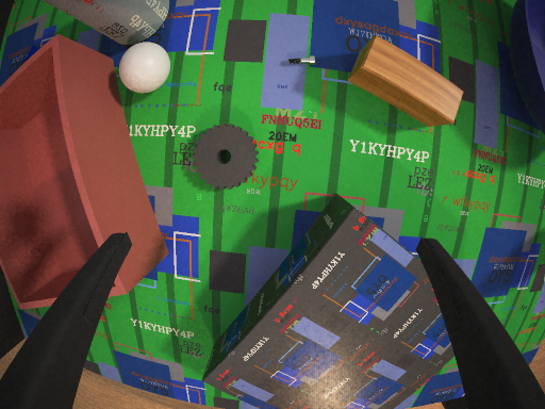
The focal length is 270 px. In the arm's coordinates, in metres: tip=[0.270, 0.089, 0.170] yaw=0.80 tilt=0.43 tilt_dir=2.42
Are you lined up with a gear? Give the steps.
Gear: at (213, 159)
Going straight down, the gripper lands at: (279, 189)
Offset right in the picture ~ -0.051 m
Offset up in the picture ~ 0.025 m
Picture right, in the arm's axes = (cos(yaw), sin(yaw)) = (cos(0.80), sin(0.80)) = (0.697, 0.717)
Picture up, in the arm's axes = (-sin(yaw), cos(yaw)) = (-0.717, 0.697)
Move = offset right * picture right + offset up * picture up = -0.051 * (0.697, 0.717) + 0.025 * (-0.717, 0.697) = (-0.053, -0.019) m
New position = tip + move = (0.270, 0.089) + (-0.053, -0.019) = (0.217, 0.070) m
Distance to move = sqrt((-0.053)**2 + (-0.019)**2) = 0.056 m
Lined up (within 0.02 m)? 0.056 >= 0.02, so no
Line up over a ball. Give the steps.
Ball: at (144, 67)
Going straight down, the gripper lands at: (279, 189)
Offset right in the picture ~ -0.099 m
Offset up in the picture ~ 0.096 m
Picture right, in the arm's axes = (cos(yaw), sin(yaw)) = (cos(0.80), sin(0.80)) = (0.697, 0.717)
Picture up, in the arm's axes = (-sin(yaw), cos(yaw)) = (-0.717, 0.697)
Move = offset right * picture right + offset up * picture up = -0.099 * (0.697, 0.717) + 0.096 * (-0.717, 0.697) = (-0.138, -0.004) m
New position = tip + move = (0.270, 0.089) + (-0.138, -0.004) = (0.132, 0.085) m
Distance to move = sqrt((-0.138)**2 + (-0.004)**2) = 0.138 m
Lined up to begin with (within 0.02 m)? 0.138 >= 0.02, so no
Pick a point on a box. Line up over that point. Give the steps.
Box: at (335, 324)
Going straight down, the gripper lands at: (279, 189)
Offset right in the picture ~ 0.043 m
Offset up in the picture ~ -0.088 m
Picture right, in the arm's axes = (cos(yaw), sin(yaw)) = (cos(0.80), sin(0.80)) = (0.697, 0.717)
Picture up, in the arm's axes = (-sin(yaw), cos(yaw)) = (-0.717, 0.697)
Move = offset right * picture right + offset up * picture up = 0.043 * (0.697, 0.717) + (-0.088) * (-0.717, 0.697) = (0.093, -0.031) m
New position = tip + move = (0.270, 0.089) + (0.093, -0.031) = (0.363, 0.058) m
Distance to move = sqrt(0.093**2 + (-0.031)**2) = 0.098 m
Lined up to begin with (within 0.02 m)? 0.098 >= 0.02, so no
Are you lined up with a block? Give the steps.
Block: at (406, 83)
Going straight down, the gripper lands at: (279, 189)
Offset right in the picture ~ 0.088 m
Offset up in the picture ~ 0.083 m
Picture right, in the arm's axes = (cos(yaw), sin(yaw)) = (cos(0.80), sin(0.80)) = (0.697, 0.717)
Picture up, in the arm's axes = (-sin(yaw), cos(yaw)) = (-0.717, 0.697)
Move = offset right * picture right + offset up * picture up = 0.088 * (0.697, 0.717) + 0.083 * (-0.717, 0.697) = (0.002, 0.121) m
New position = tip + move = (0.270, 0.089) + (0.002, 0.121) = (0.272, 0.210) m
Distance to move = sqrt(0.002**2 + 0.121**2) = 0.121 m
Lined up (within 0.02 m)? 0.121 >= 0.02, so no
